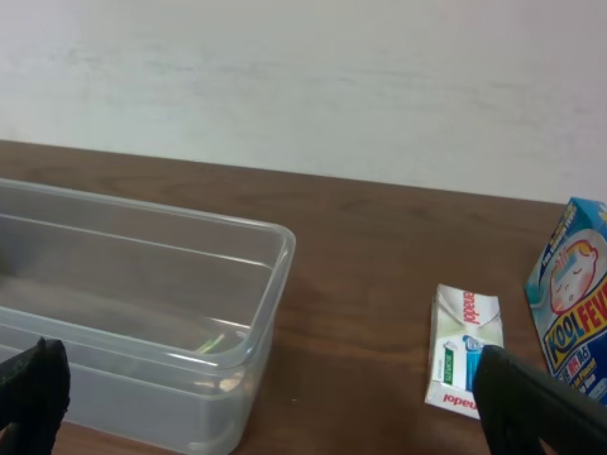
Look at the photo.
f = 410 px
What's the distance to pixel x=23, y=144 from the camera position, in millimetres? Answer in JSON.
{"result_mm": 636}

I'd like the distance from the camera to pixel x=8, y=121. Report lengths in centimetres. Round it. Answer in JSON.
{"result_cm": 64}

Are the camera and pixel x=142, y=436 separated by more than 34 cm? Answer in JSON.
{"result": false}

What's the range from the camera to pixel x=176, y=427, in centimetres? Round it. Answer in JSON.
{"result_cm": 23}

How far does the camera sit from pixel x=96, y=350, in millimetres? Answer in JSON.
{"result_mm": 200}

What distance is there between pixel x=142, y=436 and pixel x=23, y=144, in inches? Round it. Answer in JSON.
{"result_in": 23}

